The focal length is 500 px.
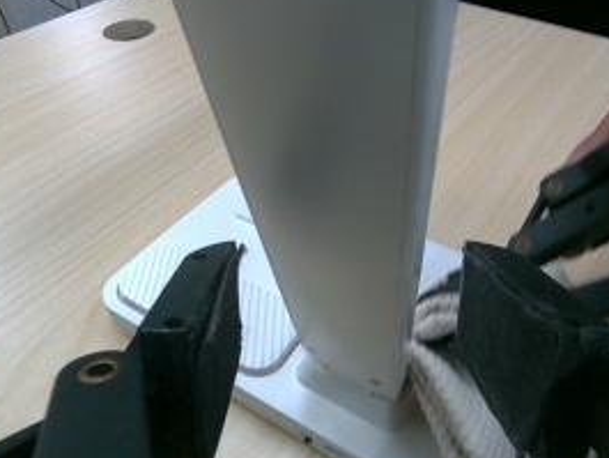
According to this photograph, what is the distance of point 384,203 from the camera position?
0.097 metres

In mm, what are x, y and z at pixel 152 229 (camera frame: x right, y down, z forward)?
(-87, 0, 289)

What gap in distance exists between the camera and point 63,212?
299 mm

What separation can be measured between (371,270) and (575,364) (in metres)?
0.056

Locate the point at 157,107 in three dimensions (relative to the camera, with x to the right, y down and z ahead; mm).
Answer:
(-112, -93, 385)

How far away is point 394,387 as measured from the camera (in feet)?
0.565

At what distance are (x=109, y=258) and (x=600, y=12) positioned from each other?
3.548 feet

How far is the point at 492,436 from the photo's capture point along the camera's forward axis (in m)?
0.149

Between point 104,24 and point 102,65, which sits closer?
point 102,65

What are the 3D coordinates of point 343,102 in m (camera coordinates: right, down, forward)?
(0.006, -0.021, 0.082)

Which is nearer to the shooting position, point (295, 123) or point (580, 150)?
point (295, 123)

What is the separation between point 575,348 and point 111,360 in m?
0.064

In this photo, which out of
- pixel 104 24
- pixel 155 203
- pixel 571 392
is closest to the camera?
pixel 571 392

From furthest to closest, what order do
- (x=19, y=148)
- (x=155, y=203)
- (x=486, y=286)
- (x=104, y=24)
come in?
(x=104, y=24)
(x=19, y=148)
(x=155, y=203)
(x=486, y=286)

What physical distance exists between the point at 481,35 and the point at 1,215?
1.396ft

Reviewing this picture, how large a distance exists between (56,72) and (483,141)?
352 mm

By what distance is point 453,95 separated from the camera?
393mm

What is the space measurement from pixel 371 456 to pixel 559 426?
123 mm

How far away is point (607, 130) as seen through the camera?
6.51 inches

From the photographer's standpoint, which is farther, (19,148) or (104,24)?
(104,24)

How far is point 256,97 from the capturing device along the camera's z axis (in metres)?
0.090

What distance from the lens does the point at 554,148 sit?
13.50 inches

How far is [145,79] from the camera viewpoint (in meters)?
0.417
